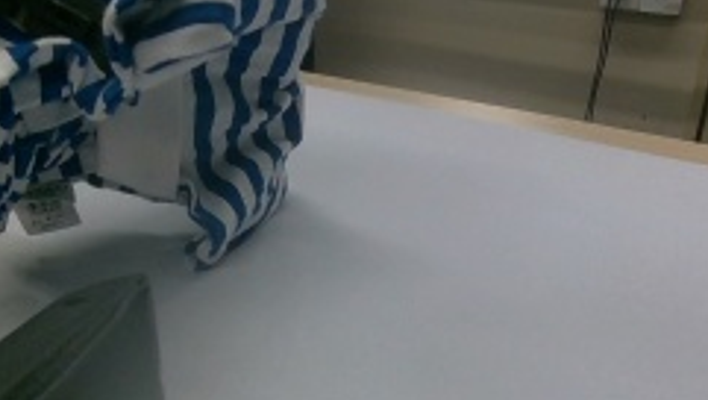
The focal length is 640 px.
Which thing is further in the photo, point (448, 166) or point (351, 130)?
point (351, 130)

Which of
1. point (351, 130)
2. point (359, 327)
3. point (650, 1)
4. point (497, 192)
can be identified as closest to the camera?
point (359, 327)

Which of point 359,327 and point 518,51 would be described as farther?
point 518,51

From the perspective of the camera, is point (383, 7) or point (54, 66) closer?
point (54, 66)

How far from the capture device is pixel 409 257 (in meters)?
0.298

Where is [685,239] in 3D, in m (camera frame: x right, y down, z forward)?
(0.165, 0.019, 0.304)

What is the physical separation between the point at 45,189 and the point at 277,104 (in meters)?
0.110

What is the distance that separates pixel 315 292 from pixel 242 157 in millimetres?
75

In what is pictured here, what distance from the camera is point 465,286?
275 mm

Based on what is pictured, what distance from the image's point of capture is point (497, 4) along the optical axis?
150.3 cm

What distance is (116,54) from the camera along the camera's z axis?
8.66 inches

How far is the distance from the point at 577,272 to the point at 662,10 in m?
1.242

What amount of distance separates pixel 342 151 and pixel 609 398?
25.7cm

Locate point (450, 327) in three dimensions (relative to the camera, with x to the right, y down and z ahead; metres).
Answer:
(0.039, 0.051, 0.248)

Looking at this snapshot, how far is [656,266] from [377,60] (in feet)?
4.957

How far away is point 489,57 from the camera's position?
5.119ft

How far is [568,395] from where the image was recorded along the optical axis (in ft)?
0.690

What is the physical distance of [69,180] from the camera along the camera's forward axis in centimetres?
30.2

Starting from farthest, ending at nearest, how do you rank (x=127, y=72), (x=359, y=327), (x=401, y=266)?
1. (x=401, y=266)
2. (x=359, y=327)
3. (x=127, y=72)

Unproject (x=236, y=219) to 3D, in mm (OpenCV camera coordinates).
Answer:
(-53, 9, 297)

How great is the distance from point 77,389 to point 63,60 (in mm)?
209

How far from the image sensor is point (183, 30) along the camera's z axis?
0.711 ft

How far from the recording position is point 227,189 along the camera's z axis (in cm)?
29.8
